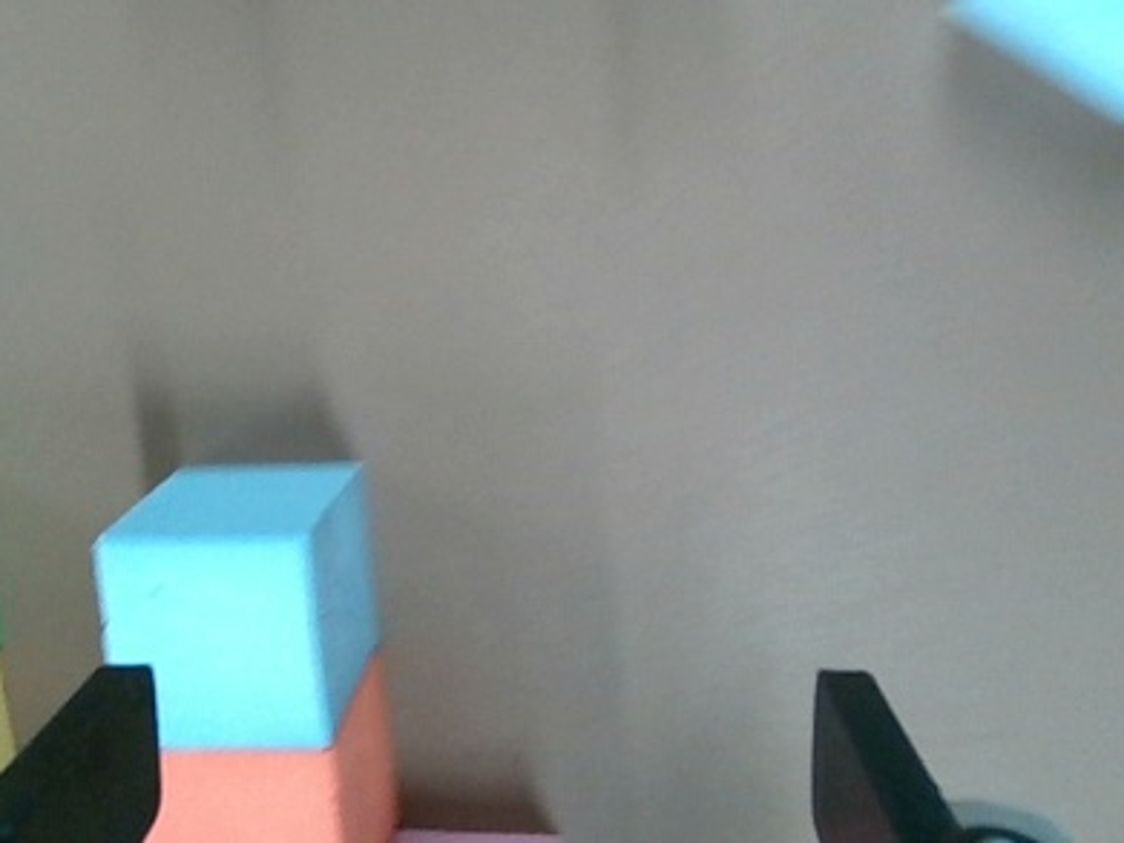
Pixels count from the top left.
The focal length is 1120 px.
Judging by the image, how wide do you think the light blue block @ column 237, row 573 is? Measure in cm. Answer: Close to 7.9 centimetres.
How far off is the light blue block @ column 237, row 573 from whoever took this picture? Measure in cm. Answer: It's 28.6 centimetres away.
